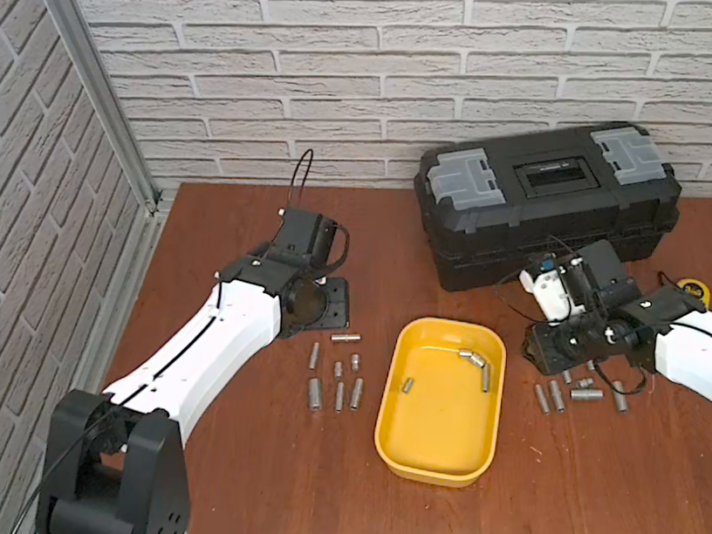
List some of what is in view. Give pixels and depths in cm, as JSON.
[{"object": "black plastic toolbox", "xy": [491, 210], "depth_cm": 97.4}]
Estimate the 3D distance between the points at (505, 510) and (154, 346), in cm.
60.6
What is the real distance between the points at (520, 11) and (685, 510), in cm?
76.8
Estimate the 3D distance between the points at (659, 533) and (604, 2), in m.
0.772
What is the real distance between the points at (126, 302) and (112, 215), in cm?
17.1
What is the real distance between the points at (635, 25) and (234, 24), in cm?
63.4
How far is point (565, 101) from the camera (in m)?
1.113
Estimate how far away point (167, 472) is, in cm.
45.5
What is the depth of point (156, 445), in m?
0.444
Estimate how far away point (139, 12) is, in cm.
97.8
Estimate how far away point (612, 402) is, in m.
0.957
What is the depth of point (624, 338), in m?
0.620
